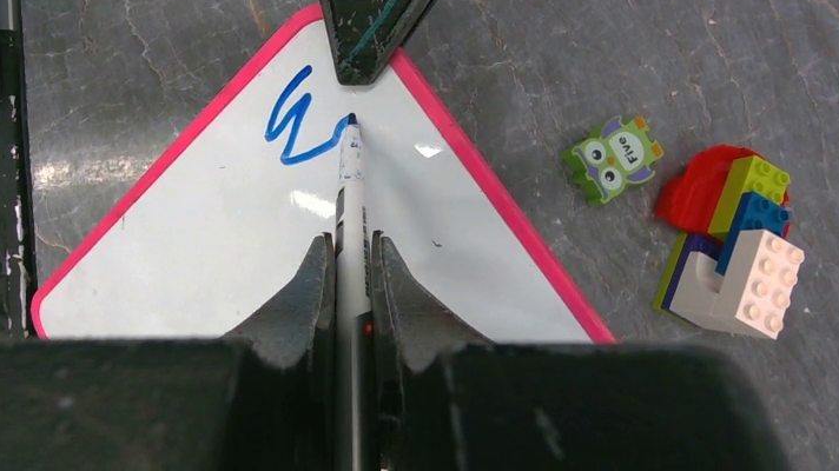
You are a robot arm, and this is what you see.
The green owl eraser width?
Approximately 1.9 inches.
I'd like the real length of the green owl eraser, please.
Approximately 2.7 inches.
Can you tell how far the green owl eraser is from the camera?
Approximately 15.2 inches.
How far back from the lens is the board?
Approximately 9.2 inches.
